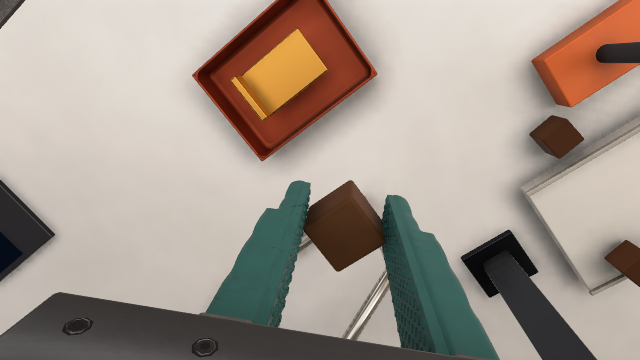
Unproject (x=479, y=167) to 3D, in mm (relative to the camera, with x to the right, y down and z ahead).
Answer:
(191, -15, 443)

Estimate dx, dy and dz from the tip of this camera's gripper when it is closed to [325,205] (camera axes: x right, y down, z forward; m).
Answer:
(-0.012, -0.003, -0.019)

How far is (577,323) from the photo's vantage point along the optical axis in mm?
497

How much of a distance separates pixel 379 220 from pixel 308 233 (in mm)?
42

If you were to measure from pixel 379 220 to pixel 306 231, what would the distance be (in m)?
0.043

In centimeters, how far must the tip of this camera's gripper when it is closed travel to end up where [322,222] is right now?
3.2

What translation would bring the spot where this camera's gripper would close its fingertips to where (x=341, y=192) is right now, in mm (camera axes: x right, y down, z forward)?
(-3, -9, -18)

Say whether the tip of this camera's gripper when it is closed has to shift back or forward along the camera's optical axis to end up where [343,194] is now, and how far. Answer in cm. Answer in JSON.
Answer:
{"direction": "back", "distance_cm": 2.3}

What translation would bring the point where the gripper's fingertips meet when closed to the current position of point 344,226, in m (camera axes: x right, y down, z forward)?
(-0.003, 0.007, -0.029)

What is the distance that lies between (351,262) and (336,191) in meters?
0.038

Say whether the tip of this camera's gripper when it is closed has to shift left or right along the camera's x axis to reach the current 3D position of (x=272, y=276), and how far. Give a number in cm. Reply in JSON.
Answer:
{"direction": "left", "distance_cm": 2.9}

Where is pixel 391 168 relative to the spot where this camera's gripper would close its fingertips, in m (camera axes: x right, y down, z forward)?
(0.073, -0.030, 0.245)

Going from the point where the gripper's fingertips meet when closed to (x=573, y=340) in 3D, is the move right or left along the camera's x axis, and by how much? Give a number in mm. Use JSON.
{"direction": "right", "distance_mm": 202}

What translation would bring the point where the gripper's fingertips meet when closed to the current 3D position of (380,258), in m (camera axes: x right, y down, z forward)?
(0.066, 0.089, 0.284)

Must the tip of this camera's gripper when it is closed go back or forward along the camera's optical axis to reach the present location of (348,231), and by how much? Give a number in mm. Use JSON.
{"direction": "back", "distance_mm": 29}

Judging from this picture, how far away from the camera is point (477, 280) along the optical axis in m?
0.481

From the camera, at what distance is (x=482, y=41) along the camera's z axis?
1.317 ft

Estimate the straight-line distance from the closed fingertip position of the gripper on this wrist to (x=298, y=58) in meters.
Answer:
0.224

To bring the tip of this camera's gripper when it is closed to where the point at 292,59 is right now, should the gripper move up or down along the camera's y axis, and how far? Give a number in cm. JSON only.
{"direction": "up", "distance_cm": 13.9}

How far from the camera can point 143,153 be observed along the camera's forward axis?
47.3 cm
